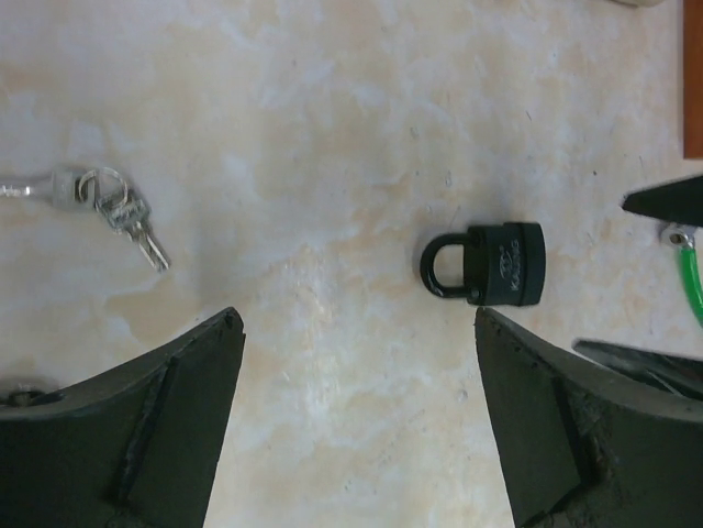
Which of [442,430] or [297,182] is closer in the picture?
[297,182]

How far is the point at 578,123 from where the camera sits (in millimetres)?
338

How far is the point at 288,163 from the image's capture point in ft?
0.745

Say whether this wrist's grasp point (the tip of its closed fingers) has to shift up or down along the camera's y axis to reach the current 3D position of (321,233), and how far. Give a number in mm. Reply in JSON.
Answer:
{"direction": "up", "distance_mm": 36}

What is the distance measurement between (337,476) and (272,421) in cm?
5.6

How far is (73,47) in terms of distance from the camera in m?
0.180

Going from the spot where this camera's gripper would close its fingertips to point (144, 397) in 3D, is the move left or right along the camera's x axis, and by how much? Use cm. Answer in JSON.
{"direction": "left", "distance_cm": 4.2}

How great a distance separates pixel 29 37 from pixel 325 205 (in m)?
0.146

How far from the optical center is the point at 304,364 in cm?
23.6

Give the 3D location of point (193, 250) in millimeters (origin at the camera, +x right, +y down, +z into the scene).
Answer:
(-79, -7, 207)

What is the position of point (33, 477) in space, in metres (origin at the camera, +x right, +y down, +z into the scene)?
(-0.044, 0.029, 0.057)

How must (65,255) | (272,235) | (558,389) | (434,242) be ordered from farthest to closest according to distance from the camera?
(434,242), (272,235), (65,255), (558,389)

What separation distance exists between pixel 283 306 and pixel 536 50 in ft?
0.858

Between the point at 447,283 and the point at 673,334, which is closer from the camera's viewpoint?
the point at 447,283

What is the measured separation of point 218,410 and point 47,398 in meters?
0.051

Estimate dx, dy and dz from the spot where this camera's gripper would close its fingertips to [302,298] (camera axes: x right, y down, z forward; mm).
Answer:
(-31, -1, 85)

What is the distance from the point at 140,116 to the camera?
193mm

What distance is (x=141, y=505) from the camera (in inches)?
3.23

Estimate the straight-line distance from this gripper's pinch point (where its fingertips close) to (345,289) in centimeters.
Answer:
9.7

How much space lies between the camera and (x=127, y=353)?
0.639 feet

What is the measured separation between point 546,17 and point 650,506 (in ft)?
1.147

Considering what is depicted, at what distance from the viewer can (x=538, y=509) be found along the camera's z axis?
0.095m

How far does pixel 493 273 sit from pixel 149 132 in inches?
8.04

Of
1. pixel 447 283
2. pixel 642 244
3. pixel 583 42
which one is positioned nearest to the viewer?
pixel 447 283

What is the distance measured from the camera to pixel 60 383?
0.183 m

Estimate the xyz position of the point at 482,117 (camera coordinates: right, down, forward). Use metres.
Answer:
(0.085, -0.100, 0.290)

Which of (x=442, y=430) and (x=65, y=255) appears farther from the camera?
(x=442, y=430)
